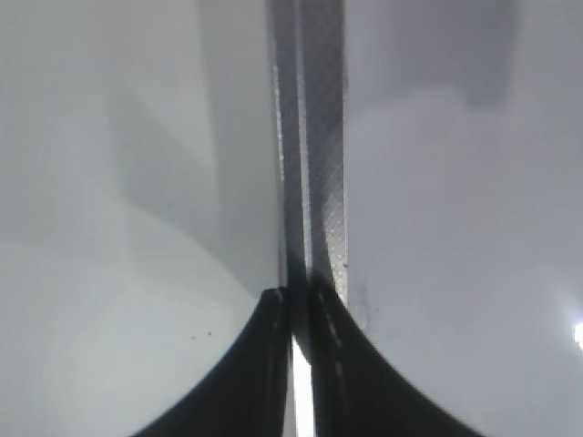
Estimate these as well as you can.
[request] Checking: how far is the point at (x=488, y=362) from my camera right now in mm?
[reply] roughly 128 millimetres
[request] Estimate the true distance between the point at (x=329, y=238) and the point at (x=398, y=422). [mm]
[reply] roughly 56 millimetres
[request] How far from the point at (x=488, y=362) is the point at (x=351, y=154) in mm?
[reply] roughly 73 millimetres
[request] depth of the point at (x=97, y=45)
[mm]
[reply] roughly 105 millimetres
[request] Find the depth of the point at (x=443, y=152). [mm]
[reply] roughly 108 millimetres
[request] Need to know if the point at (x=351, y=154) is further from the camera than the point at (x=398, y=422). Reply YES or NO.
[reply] YES
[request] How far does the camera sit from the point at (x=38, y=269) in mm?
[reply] roughly 123 millimetres
